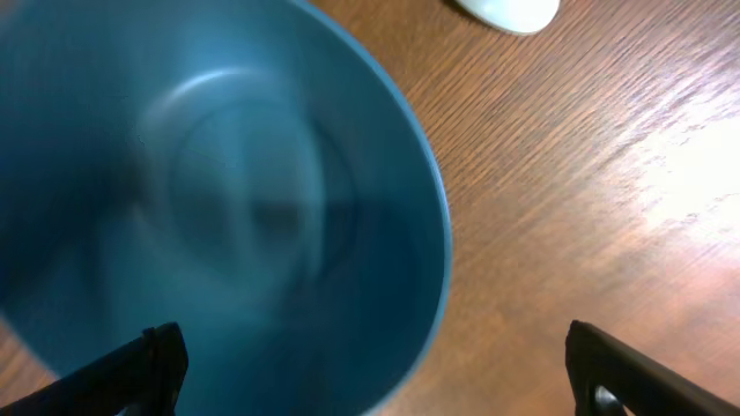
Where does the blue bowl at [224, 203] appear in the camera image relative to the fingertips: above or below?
Above

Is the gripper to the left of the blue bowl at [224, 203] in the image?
No

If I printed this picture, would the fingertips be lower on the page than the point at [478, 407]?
No

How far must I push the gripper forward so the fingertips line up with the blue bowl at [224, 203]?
97 millimetres

